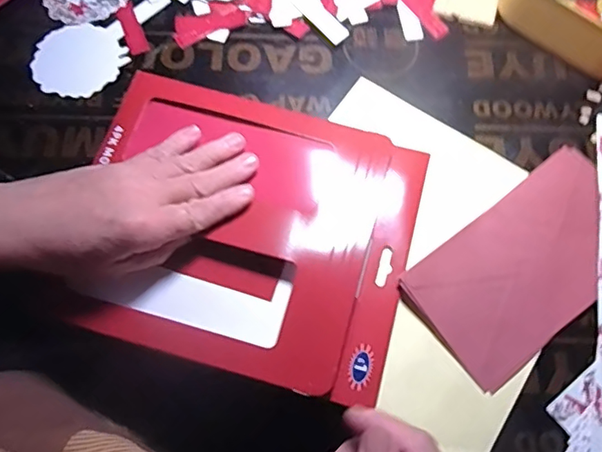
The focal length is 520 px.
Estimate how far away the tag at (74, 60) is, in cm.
42.1
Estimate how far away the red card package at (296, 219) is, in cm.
36.5
